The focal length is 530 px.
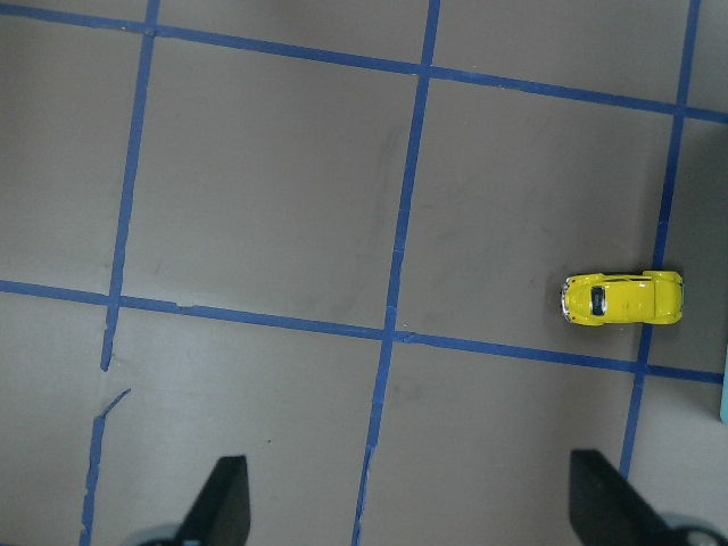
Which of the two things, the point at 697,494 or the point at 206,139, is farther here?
the point at 697,494

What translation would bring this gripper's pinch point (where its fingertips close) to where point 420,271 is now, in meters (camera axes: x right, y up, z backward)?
(0.037, 0.059, -0.317)

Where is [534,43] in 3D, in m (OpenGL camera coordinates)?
(0.149, 0.204, -0.470)

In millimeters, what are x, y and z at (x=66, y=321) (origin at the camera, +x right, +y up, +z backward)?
(-266, -43, -468)

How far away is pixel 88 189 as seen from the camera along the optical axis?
46.3 cm

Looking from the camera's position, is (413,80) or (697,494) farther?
(697,494)

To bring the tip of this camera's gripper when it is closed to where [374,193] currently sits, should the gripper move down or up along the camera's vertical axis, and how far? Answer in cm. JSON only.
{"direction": "up", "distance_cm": 12.8}

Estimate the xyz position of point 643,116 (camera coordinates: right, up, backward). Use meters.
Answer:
(0.250, 0.142, -0.477)

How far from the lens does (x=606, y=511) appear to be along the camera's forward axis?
122 mm

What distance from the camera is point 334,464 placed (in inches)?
19.03

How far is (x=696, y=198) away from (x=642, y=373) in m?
0.169

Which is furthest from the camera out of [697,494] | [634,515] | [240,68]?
[697,494]

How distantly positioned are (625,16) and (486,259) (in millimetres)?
251

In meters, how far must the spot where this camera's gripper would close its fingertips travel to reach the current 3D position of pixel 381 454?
0.342

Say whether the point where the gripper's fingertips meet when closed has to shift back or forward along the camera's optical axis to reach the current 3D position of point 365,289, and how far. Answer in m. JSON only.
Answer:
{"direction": "forward", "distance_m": 0.316}

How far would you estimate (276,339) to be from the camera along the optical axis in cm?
47.5

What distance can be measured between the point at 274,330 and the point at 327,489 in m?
0.154

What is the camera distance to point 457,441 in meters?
0.486

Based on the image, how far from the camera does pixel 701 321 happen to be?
49.0cm

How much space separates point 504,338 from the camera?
0.483 meters

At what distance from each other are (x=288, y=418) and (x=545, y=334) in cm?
24.6

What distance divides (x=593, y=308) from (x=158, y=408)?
0.392m

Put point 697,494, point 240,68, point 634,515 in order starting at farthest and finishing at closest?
point 697,494, point 240,68, point 634,515

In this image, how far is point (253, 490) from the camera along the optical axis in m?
0.482

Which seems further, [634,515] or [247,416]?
[247,416]

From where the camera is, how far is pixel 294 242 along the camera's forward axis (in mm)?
471

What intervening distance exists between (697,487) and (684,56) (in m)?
0.401
